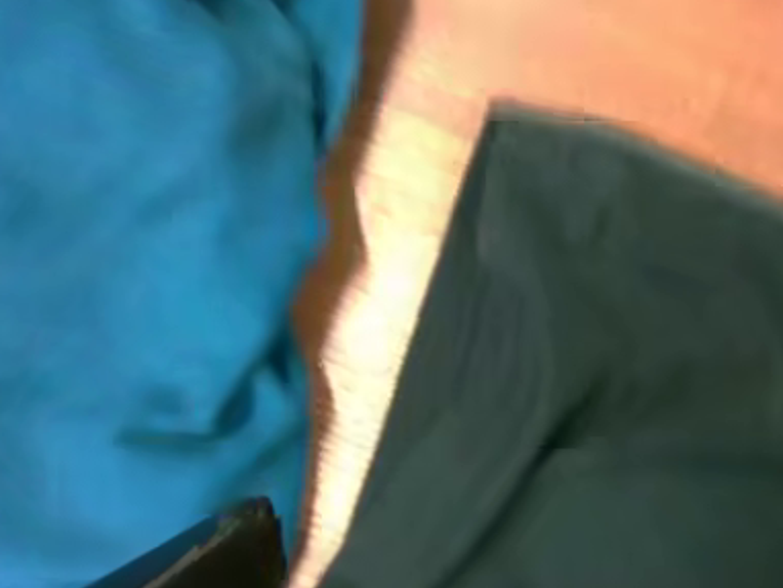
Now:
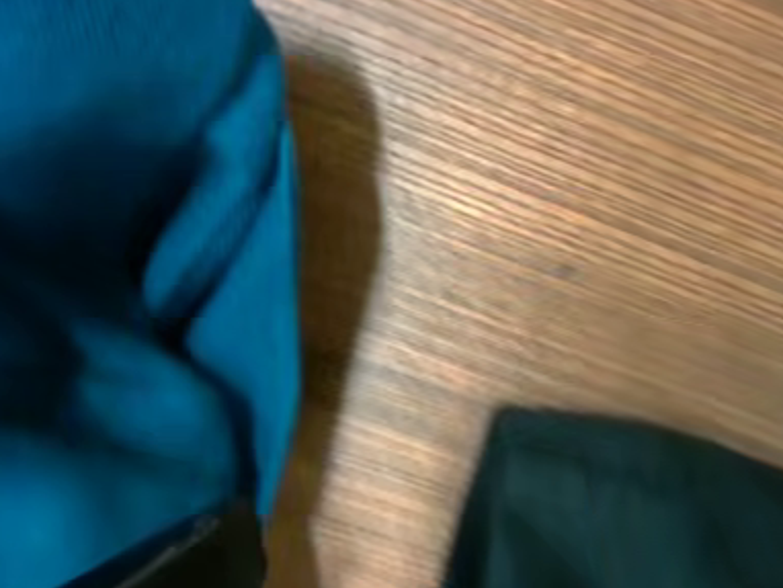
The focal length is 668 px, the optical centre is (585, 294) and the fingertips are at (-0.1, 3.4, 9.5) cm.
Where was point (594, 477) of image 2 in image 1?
[562, 165]
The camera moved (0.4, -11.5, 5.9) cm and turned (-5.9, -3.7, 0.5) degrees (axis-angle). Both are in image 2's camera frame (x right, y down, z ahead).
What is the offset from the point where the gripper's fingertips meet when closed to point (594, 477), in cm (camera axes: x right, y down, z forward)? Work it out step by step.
In image 1: (562, 165)
Lens distortion: small
Corrected for the turn = (562, 165) rotated by (5.9, 3.7, -0.5) degrees = (604, 92)
Parallax in y = 92 - 477 = -385 px
Pixels from centre = 92 - 294 = -202 px
Depth = (focal length * move down - pixels from centre * move ahead) / parallax = (668 * (-11.5) - (-202) * 5.9) / (-385) = (-7682 - (-1191.8)) / (-385) = -6490.2 / (-385) = 16.9 cm
Right of the camera = (x - centre x) * depth / focal length = (594 - 585) * 16.9 / 668 = 0.2 cm
Down from the camera = (y - centre y) * depth / focal length = (477 - 294) * 16.9 / 668 = 4.6 cm
Offset = (right, down, depth) - fingertips = (0.2, 4.6, 16.9) - (-0.1, 3.4, 9.5) = (0.3, 1.2, 7.4) cm
Between the fingers? no
